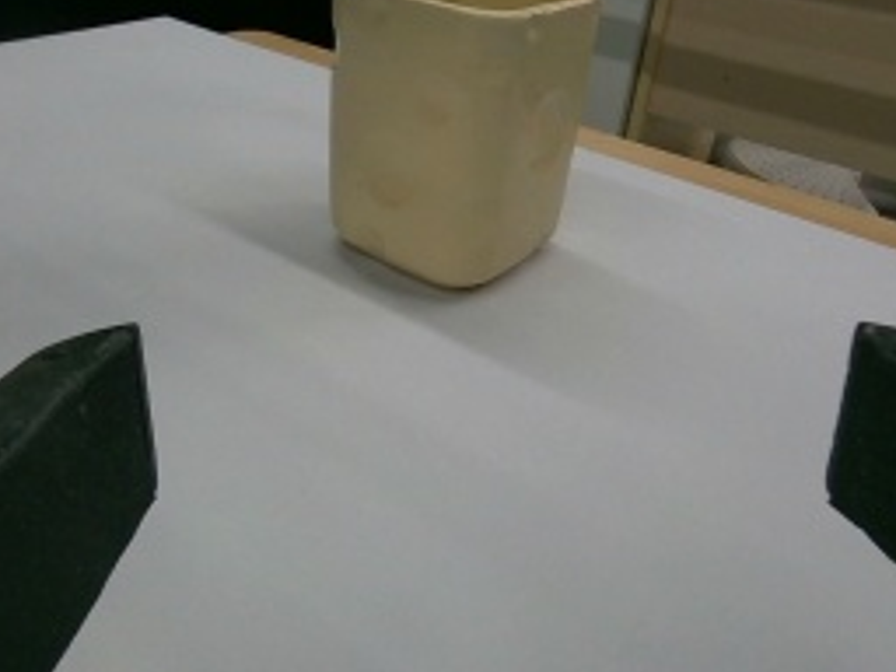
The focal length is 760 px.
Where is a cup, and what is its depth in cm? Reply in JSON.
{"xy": [467, 36], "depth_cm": 24.7}
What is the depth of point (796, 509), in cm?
22.1
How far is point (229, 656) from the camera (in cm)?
17.0
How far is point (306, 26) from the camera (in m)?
1.577
